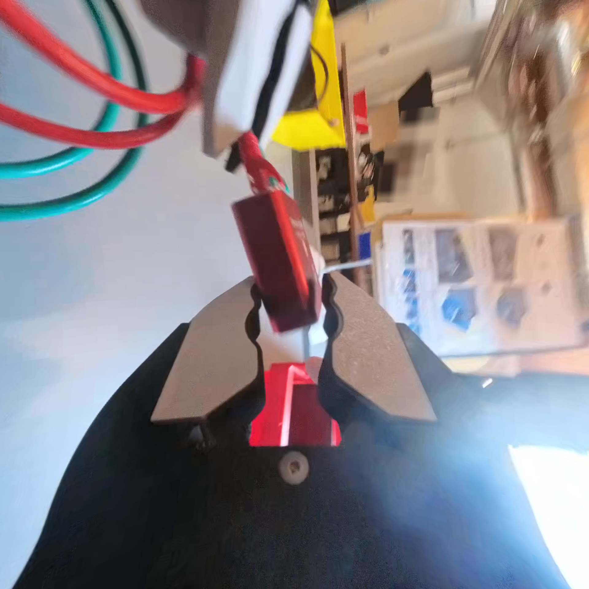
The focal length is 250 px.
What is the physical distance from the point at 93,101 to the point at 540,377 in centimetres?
332.0

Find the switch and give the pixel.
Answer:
[277,255]

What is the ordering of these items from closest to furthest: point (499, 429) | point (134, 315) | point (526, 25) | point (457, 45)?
1. point (134, 315)
2. point (499, 429)
3. point (526, 25)
4. point (457, 45)

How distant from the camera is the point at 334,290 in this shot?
0.369ft

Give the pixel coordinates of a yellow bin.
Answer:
[312,127]

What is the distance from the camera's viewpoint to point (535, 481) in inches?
18.48

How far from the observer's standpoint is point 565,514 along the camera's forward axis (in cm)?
41.7

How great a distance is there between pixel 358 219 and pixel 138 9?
1.87 m

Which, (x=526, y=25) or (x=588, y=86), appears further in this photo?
(x=526, y=25)

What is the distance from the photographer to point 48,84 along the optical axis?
0.13 metres

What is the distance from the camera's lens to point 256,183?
11.5 cm

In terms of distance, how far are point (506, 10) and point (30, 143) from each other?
17.094 ft

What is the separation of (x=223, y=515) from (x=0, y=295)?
0.476ft

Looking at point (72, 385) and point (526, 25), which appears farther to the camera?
point (526, 25)

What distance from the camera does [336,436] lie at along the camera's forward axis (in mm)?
376

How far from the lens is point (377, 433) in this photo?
0.210 ft

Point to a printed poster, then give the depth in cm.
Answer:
[478, 286], 52.6 cm

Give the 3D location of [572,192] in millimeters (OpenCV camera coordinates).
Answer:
(2736, -1003, 2429)

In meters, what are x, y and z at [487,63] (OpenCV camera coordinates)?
(2.832, -3.388, 3.618)

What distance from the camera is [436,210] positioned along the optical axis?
14.006 ft
